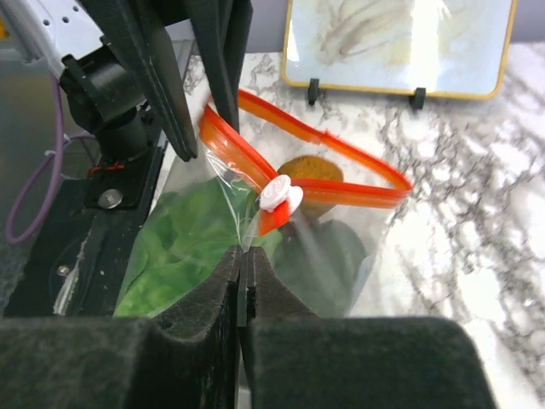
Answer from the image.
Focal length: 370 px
Relative to the camera, is the surface at x=327, y=86 farther off than the surface at x=360, y=337?
yes

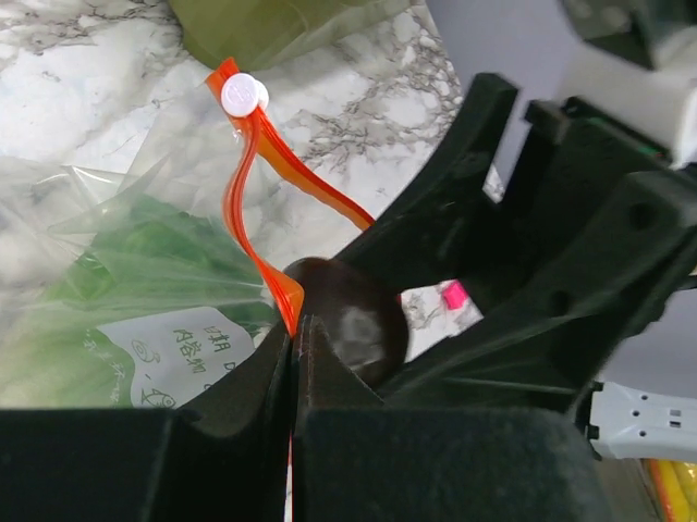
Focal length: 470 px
Relative to the camera, is the surface at x=392, y=206 farther off than the surface at x=646, y=84?
yes

